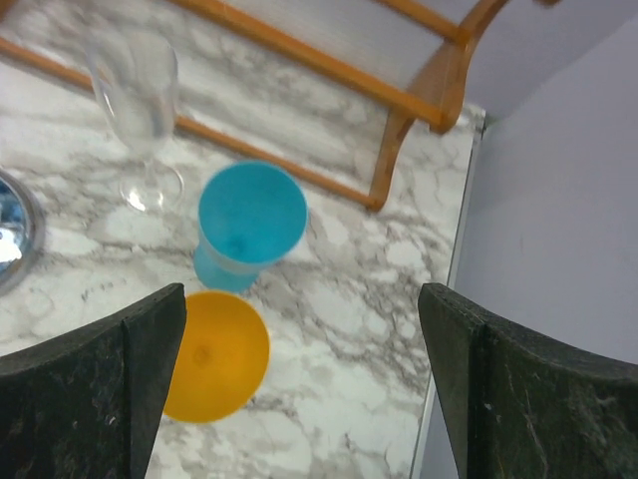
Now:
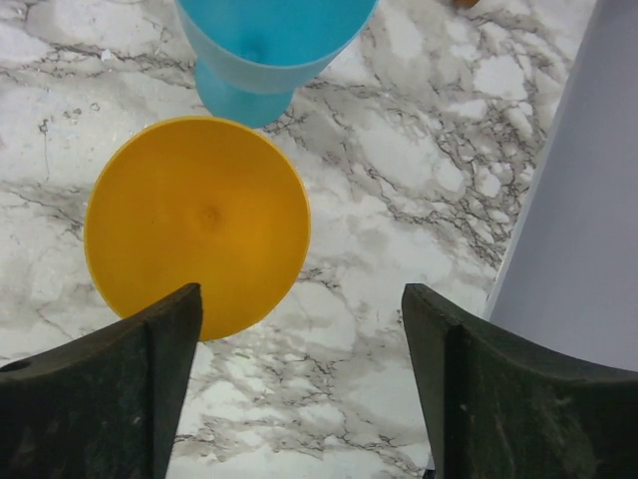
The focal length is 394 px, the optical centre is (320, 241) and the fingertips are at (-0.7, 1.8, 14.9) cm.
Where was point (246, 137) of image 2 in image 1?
[228, 298]
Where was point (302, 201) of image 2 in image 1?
[266, 340]
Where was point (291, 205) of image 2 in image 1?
[258, 341]
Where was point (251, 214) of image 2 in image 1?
[233, 349]
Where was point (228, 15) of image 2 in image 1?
[222, 228]
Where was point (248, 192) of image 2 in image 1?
[232, 334]
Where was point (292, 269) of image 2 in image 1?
[255, 387]
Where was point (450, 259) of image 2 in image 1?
[383, 389]
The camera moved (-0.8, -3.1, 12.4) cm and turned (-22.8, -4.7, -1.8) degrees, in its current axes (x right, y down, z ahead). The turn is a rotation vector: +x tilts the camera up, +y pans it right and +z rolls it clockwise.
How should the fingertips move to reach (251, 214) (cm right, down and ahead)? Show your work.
Match in image 1: (233, 349)
Lens distortion: small
Without the rotation = (233, 349) rotated by (22.8, 4.7, 1.8) degrees = (268, 187)
Shift in y = 187 − 214 = -27 px
Pixels from centre = 187 − 241 = -54 px
Depth = (focal length × move down − pixels from centre × move ahead) / shift = (394 × (-3.1) − (-54) × 12.4) / (-27) = (-1221.4 − (-669.6)) / (-27) = -551.8 / (-27) = 20.4 cm
Right of the camera = (x − centre x) × depth / focal length = (251 − 320) × 20.4 / 394 = -3.6 cm
Down from the camera = (y − centre y) × depth / focal length = (214 − 241) × 20.4 / 394 = -1.4 cm
From the fingertips = (right, down, depth) − fingertips = (-3.6, -1.4, 20.4) − (-0.7, 1.8, 14.9) = (-2.9, -3.2, 5.5) cm
Between the fingers? no
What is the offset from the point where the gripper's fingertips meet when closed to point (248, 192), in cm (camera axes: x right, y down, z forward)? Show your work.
Match in image 1: (232, 334)
Lens distortion: small, but the parallax is too slight for a reliable depth
Depth by eye ≈ 19.9 cm
Right of the camera = (x − centre x) × depth / focal length = (248 − 320) × 19.9 / 394 = -3.6 cm
Down from the camera = (y − centre y) × depth / focal length = (192 − 241) × 19.9 / 394 = -2.5 cm
From the fingertips = (right, down, depth) − fingertips = (-3.6, -2.5, 19.9) − (-0.7, 1.8, 14.9) = (-2.9, -4.3, 5.0) cm
Between the fingers? no
